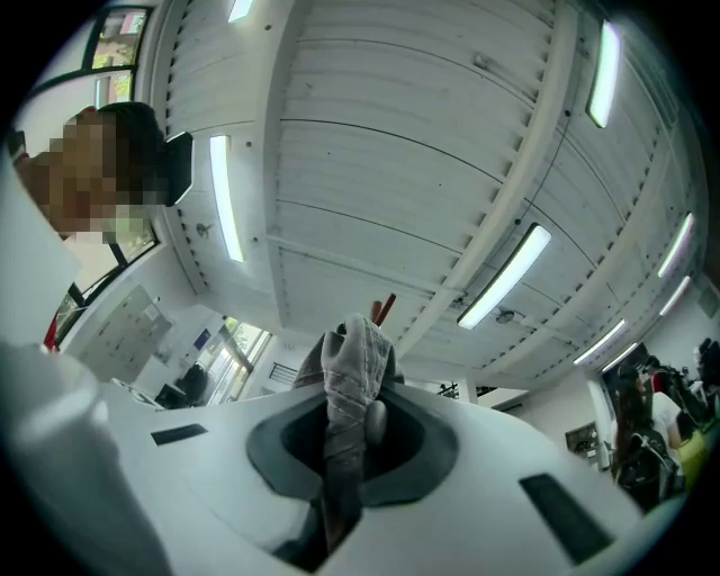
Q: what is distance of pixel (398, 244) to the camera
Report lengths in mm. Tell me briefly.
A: From the lens, pixel (398, 244) is about 1708 millimeters away.
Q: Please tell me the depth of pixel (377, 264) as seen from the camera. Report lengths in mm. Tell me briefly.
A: Along the camera's viewing axis, pixel (377, 264) is 1908 millimeters out.
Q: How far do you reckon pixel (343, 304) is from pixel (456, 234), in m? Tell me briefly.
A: The distance from pixel (343, 304) to pixel (456, 234) is 1.691 meters.
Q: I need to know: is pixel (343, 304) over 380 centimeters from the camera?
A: No.
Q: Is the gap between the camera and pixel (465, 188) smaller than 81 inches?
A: Yes.
